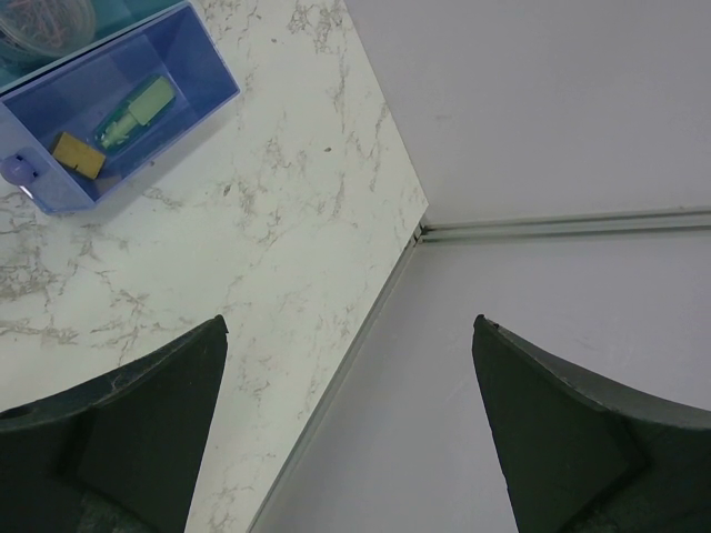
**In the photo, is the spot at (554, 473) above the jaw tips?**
No.

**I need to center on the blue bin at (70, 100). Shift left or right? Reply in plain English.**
Relative to the end effector, the blue bin at (70, 100) falls on the left.

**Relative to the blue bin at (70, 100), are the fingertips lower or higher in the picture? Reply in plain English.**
The fingertips are lower in the picture.

